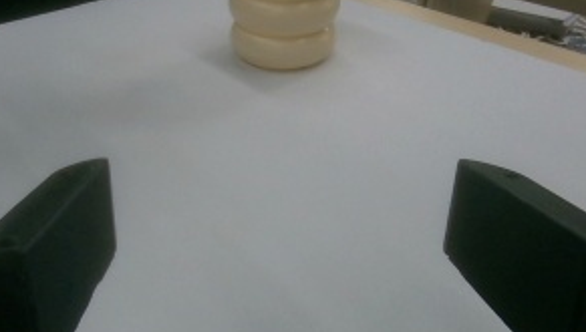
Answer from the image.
### Which is nearer to the camera, would you say: the surface at x=297, y=292 or the surface at x=166, y=75? Answer in a sentence.
The surface at x=297, y=292 is closest.

### In this picture, how far from the camera is the cup near x=286, y=3? Tell me briefly.
Approximately 36.2 cm.

### What distance separates the surface at x=49, y=222 from the cup near x=286, y=3? Tell me briefly.
Roughly 33.0 cm in a straight line.

